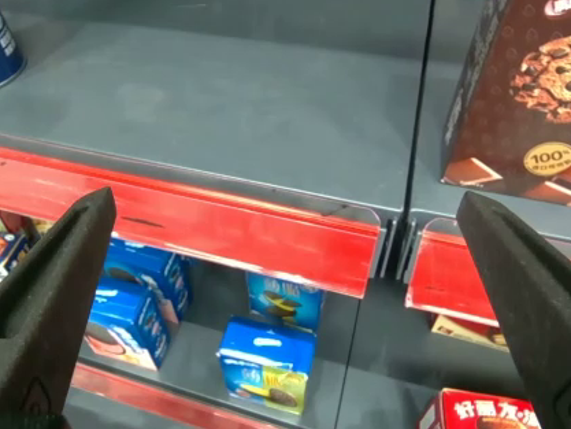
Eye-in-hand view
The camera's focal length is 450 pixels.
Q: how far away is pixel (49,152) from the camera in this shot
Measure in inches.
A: 10.1 in
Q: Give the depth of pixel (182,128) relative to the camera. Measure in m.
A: 0.264 m
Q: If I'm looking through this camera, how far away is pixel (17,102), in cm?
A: 28.5 cm
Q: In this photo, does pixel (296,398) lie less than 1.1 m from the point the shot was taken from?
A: yep
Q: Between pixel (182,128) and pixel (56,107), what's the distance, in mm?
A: 89 mm
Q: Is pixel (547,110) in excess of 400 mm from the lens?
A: nope
